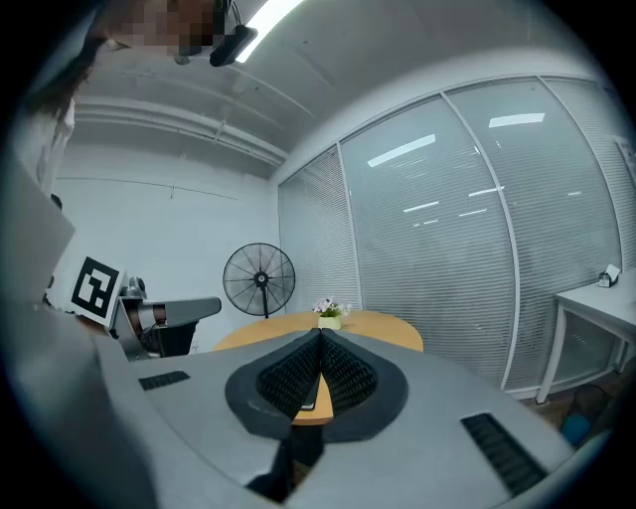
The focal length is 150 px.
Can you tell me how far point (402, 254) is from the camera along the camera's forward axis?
3.247ft

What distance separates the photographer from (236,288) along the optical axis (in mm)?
1419

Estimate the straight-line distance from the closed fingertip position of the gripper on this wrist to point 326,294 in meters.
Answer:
1.37

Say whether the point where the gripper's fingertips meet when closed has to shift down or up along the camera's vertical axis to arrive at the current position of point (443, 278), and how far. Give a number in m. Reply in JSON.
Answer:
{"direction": "down", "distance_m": 0.102}

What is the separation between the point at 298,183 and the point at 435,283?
177.9 cm

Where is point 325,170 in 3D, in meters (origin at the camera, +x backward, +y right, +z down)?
(-1.497, 0.052, -0.910)

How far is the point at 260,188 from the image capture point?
6.913 ft

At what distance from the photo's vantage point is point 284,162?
200.8 cm

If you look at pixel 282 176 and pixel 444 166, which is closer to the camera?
pixel 444 166

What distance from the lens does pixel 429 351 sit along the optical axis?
0.80 m

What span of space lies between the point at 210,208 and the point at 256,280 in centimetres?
108.3

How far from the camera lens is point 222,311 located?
147.9 centimetres

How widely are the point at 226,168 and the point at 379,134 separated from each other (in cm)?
199.3

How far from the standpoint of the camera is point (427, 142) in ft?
2.72

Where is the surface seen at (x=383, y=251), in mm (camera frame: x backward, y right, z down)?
(-1088, 472, -28)

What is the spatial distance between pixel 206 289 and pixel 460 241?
229.1 centimetres

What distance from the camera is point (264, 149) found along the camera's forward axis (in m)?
1.78

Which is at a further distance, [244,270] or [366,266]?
[244,270]

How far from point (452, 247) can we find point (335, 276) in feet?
3.13

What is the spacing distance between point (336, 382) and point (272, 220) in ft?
7.17

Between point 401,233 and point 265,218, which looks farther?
point 265,218

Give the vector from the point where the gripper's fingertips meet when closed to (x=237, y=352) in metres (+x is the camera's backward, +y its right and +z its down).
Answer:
(0.044, -0.035, -0.004)

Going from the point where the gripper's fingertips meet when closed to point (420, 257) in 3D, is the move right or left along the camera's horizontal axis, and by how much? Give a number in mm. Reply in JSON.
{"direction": "right", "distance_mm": 683}

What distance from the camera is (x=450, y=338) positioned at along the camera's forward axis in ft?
2.38

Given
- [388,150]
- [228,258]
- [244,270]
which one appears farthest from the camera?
[228,258]

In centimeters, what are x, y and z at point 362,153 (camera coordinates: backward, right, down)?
(-120.8, 38.3, -93.4)

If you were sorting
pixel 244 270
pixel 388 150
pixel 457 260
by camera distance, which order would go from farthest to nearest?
1. pixel 244 270
2. pixel 388 150
3. pixel 457 260
